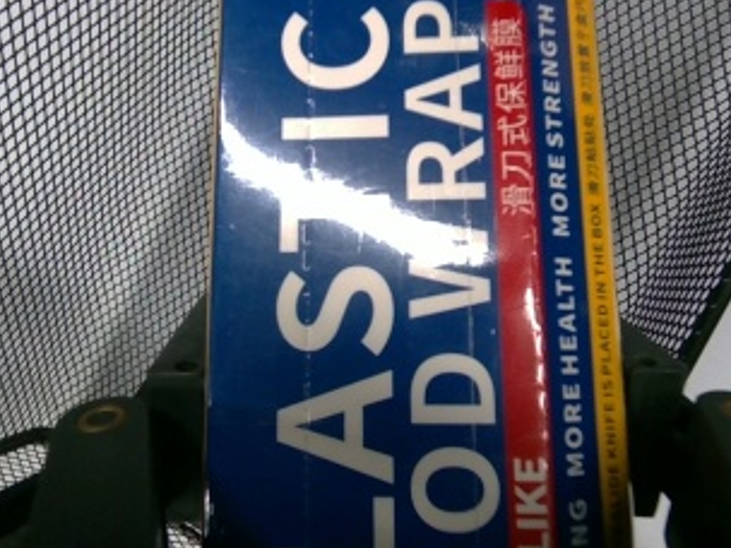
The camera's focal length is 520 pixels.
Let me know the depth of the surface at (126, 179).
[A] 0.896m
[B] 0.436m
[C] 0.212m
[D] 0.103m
C
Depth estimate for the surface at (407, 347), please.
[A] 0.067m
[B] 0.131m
A
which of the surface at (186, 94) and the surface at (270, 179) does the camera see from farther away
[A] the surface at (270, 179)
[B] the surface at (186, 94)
B
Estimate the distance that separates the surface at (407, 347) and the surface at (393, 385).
0.005m
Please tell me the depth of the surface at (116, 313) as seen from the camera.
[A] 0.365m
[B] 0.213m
B
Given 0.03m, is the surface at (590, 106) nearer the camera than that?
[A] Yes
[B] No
B
